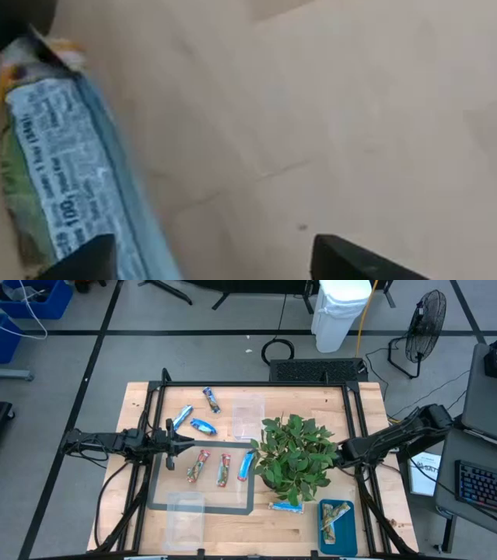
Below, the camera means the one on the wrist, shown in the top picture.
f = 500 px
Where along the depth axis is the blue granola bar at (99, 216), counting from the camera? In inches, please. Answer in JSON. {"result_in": 4.6}
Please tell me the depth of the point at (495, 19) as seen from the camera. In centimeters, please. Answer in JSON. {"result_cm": 17.0}
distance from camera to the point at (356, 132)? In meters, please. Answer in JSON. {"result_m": 0.157}
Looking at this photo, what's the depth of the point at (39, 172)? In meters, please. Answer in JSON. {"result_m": 0.118}
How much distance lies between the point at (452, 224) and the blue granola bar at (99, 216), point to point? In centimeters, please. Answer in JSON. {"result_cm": 10.1}
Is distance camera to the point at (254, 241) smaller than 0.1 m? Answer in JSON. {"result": false}
